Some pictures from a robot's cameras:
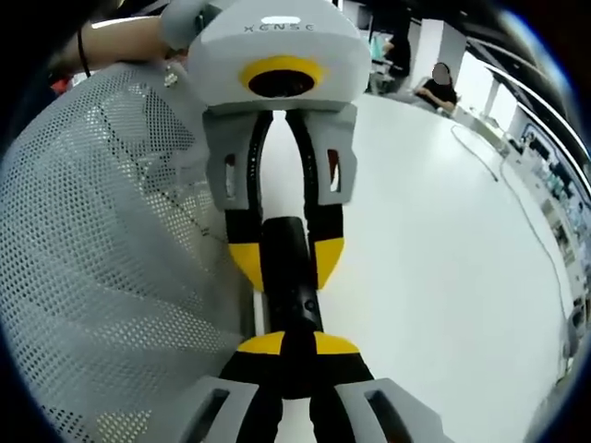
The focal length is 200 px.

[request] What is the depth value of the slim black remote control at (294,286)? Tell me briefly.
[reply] It's about 14.3cm away.
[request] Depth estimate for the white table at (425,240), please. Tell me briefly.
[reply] Looks like 18.9cm.
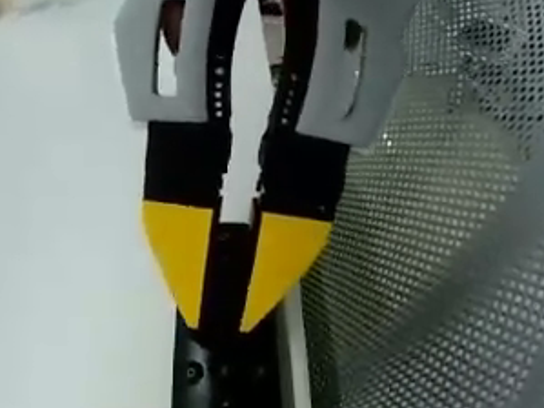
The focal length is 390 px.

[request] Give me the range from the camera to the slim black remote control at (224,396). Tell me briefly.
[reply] Roughly 11.4cm from the viewpoint.
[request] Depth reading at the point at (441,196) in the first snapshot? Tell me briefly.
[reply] It's 23.7cm away.
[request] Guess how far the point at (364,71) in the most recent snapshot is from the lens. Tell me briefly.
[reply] I'd estimate 9.7cm.
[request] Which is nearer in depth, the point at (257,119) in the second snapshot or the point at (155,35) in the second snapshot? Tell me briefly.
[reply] The point at (155,35) in the second snapshot, by the look of it.
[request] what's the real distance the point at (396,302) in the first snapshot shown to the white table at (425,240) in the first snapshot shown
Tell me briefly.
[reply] Roughly 8.9cm.
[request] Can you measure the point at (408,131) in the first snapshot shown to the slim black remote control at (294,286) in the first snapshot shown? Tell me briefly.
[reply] 46.7cm or so.
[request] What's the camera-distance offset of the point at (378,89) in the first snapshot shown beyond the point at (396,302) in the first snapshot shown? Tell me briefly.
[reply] By about 129.4cm.
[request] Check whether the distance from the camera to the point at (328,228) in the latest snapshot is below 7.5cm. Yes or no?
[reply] No.
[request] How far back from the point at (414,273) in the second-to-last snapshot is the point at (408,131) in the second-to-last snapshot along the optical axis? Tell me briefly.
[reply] That's about 20.2cm.
